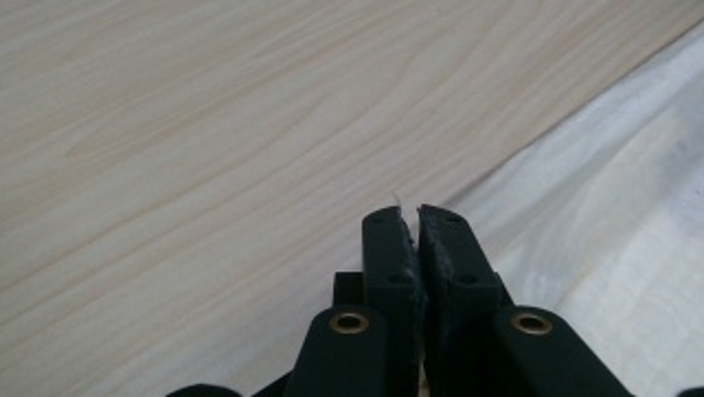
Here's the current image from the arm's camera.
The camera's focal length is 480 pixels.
**The point at (268, 44) closer than the point at (672, 150)? Reply YES or NO.**
NO.

**Which of the point at (380, 284) or the point at (685, 378) is the shorter distance from the camera?**
Depth-wise, of the point at (380, 284) and the point at (685, 378), the nearer is the point at (380, 284).

**Find the distance between the point at (49, 159) and the camera.**
The z-distance from the camera to the point at (49, 159) is 212mm.

**Camera distance of the point at (450, 373)?**
From where the picture was taken, the point at (450, 373) is about 79mm away.

**The point at (233, 213) closer than 500mm to the lens? Reply YES or NO.**
YES.

**Measure the point at (672, 150) to the point at (450, 373), straight line.**
The direct distance between the point at (672, 150) and the point at (450, 373) works out to 181mm.

